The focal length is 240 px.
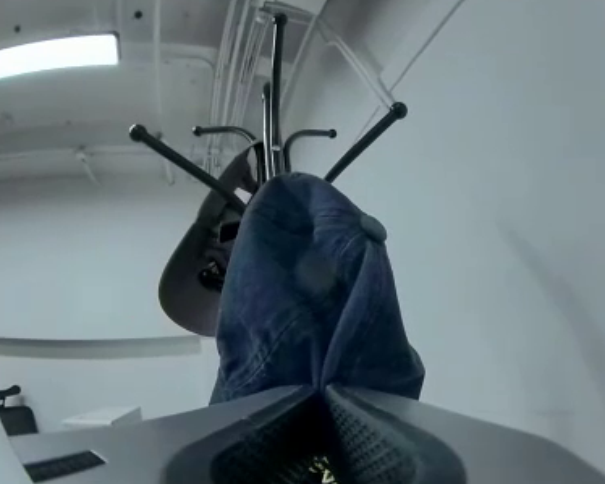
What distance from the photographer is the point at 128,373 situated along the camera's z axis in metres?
1.727

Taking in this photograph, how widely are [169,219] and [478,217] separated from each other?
97.65 inches

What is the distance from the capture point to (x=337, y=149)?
133.5cm

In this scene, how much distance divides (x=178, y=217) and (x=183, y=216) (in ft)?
0.165

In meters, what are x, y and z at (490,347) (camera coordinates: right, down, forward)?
(0.490, 0.269, 0.500)

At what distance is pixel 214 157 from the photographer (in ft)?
7.540

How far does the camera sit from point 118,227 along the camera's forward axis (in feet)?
6.883

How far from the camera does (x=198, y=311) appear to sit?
33.1cm

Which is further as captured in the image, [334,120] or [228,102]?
[228,102]

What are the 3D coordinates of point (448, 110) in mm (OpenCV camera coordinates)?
(462, -431, 667)

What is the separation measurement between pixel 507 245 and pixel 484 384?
37.6cm

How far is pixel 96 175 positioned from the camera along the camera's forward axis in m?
2.168

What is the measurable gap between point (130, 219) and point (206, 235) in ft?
7.738

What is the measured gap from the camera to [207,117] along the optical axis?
1.993 meters

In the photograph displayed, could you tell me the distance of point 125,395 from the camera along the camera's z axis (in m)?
1.639

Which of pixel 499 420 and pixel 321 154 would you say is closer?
pixel 499 420

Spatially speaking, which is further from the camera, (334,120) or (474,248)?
(334,120)

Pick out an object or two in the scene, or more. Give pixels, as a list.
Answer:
- denim garment (311, 282)
